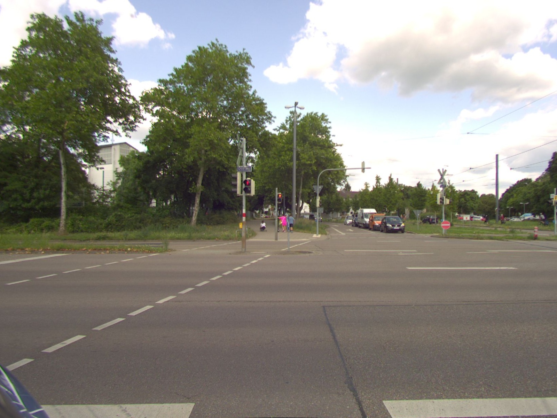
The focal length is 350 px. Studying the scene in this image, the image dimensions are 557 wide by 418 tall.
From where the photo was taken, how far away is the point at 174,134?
79.8 ft

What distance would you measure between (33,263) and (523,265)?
46.7 feet

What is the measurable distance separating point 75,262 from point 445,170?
26332mm

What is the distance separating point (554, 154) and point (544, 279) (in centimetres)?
5389

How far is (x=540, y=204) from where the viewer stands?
234ft

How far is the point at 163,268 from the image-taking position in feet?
31.4

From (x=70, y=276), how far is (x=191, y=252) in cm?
546

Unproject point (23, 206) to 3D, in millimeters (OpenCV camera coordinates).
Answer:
(-18572, -223, 25650)

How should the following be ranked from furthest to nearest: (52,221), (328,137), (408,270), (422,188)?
1. (422,188)
2. (328,137)
3. (52,221)
4. (408,270)

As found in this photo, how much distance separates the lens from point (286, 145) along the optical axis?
39.6 metres

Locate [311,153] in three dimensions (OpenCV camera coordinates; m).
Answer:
(3.45, -5.60, 36.11)

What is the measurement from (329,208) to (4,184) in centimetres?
6227

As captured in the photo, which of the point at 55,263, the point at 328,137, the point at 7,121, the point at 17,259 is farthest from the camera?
the point at 328,137

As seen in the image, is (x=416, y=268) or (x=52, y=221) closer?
(x=416, y=268)

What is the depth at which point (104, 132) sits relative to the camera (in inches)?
895

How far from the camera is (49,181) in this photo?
91.5 feet

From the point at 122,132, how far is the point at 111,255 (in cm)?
1673

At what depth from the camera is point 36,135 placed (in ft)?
71.8

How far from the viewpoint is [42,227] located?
26015 mm

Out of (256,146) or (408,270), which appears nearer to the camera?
(408,270)

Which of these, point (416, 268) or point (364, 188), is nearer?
point (416, 268)

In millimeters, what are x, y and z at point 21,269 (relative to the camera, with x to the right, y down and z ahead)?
(-6878, 1565, 9407)

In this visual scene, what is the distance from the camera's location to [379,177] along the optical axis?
52.7 meters
